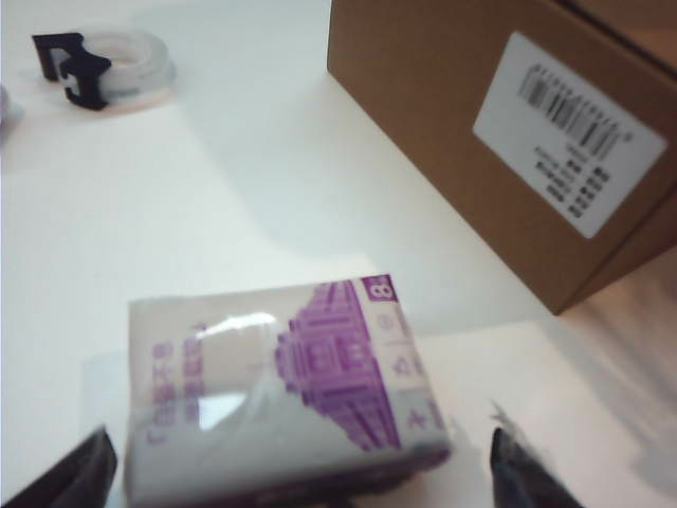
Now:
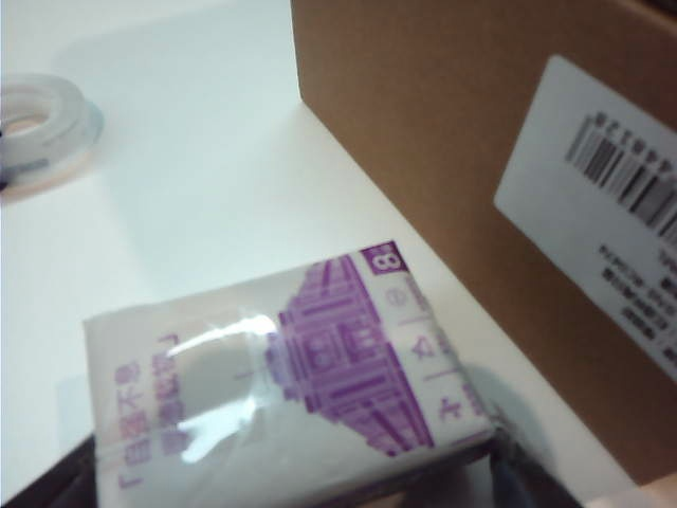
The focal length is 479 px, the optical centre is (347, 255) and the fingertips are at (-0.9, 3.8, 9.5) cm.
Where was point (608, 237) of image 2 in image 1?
[540, 141]
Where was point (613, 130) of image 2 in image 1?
[543, 74]
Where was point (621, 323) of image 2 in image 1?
[546, 196]
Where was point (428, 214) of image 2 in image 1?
[427, 147]
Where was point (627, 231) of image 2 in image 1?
[550, 134]
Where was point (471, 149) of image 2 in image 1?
[460, 95]
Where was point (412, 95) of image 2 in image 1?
[421, 62]
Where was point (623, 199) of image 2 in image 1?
[549, 114]
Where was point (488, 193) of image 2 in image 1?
[469, 124]
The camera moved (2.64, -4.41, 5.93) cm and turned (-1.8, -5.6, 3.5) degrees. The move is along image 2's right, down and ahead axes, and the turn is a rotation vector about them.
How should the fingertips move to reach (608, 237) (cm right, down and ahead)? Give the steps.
In image 1: (540, 141)
Lens distortion: small
With the camera's turn undone = (540, 141) rotated by (1.8, 5.6, -3.5) degrees = (590, 106)
Shift in y = 106 - 237 = -131 px
Pixels from centre = 106 - 255 = -149 px
Depth = (focal length * move down - pixels from centre * move ahead) / shift = (479 * (-4.41) - (-149) * 5.93) / (-131) = (-2112.39 - (-883.57)) / (-131) = -1228.82 / (-131) = 9.4 cm
Right of the camera = (x - centre x) * depth / focal length = (608 - 347) * 9.4 / 479 = 5.1 cm
Down from the camera = (y - centre y) * depth / focal length = (237 - 255) * 9.4 / 479 = -0.4 cm
Offset = (right, down, depth) - fingertips = (5.1, -0.4, 9.4) - (-0.9, 3.8, 9.5) = (6.0, -4.2, -0.1) cm
Between the fingers? no
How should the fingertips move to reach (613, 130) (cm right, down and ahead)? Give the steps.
In image 1: (543, 74)
Lens distortion: small
With the camera's turn undone = (543, 74) rotated by (1.8, 5.6, -3.5) degrees = (590, 34)
Shift in y = 34 - 130 = -96 px
Pixels from centre = 34 - 255 = -221 px
Depth = (focal length * move down - pixels from centre * move ahead) / shift = (479 * (-4.41) - (-221) * 5.93) / (-96) = (-2112.39 - (-1310.53)) / (-96) = -801.86 / (-96) = 8.4 cm
Right of the camera = (x - centre x) * depth / focal length = (613 - 347) * 8.4 / 479 = 4.7 cm
Down from the camera = (y - centre y) * depth / focal length = (130 - 255) * 8.4 / 479 = -2.2 cm
Offset = (right, down, depth) - fingertips = (4.7, -2.2, 8.4) - (-0.9, 3.8, 9.5) = (5.6, -6.0, -1.1) cm
Between the fingers? no
